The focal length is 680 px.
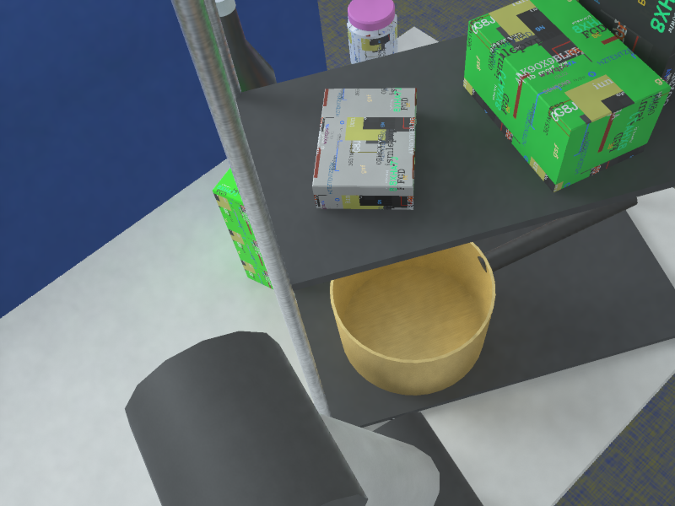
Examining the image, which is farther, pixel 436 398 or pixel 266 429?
pixel 436 398

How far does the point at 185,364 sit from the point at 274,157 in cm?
25.6

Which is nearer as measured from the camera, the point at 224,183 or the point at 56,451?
the point at 224,183

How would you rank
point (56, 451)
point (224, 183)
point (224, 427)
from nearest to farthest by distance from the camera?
point (224, 427) → point (224, 183) → point (56, 451)

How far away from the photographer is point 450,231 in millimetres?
463

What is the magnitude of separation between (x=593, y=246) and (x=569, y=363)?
6.24 inches

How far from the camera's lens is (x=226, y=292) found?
837 millimetres

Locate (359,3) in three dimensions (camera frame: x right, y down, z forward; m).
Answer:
(0.028, -0.329, 0.892)

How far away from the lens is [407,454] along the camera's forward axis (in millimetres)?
446

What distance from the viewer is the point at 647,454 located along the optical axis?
1.496m

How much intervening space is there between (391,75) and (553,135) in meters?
0.161

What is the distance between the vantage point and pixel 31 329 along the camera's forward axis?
2.738 feet

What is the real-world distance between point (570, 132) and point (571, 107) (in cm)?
2.0

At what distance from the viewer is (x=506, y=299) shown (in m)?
0.786

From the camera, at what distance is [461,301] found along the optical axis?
786 mm

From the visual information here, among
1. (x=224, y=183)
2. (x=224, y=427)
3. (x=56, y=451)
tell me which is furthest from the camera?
(x=56, y=451)

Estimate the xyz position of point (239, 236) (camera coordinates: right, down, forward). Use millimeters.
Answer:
(-110, -18, 754)

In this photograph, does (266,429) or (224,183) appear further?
(224,183)

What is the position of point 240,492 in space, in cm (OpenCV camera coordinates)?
(-3.7, 9.1, 25.8)

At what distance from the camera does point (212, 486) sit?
0.262 meters

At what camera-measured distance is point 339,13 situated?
2391 mm

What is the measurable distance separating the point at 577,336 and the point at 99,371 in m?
0.551

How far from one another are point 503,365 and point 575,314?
0.345ft
